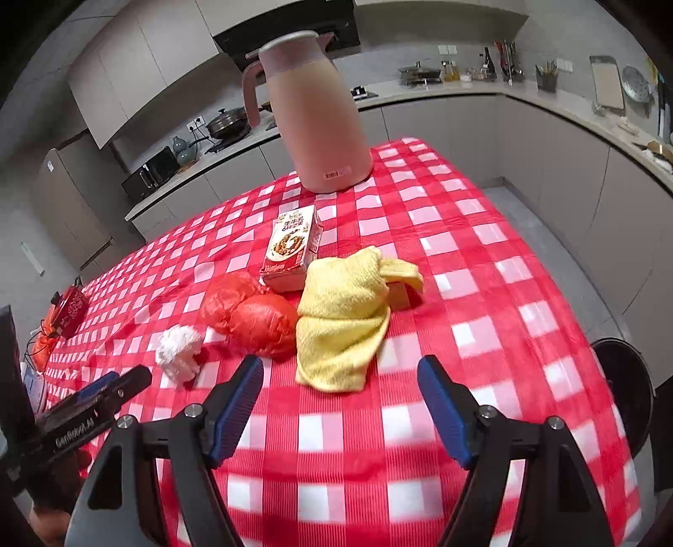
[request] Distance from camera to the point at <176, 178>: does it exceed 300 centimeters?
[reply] no
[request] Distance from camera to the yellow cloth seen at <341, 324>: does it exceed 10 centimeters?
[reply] yes
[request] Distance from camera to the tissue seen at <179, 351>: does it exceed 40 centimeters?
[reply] no
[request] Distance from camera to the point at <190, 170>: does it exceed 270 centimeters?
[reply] no
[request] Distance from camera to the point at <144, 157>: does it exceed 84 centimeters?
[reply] yes
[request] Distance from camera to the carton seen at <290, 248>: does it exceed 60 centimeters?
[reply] no
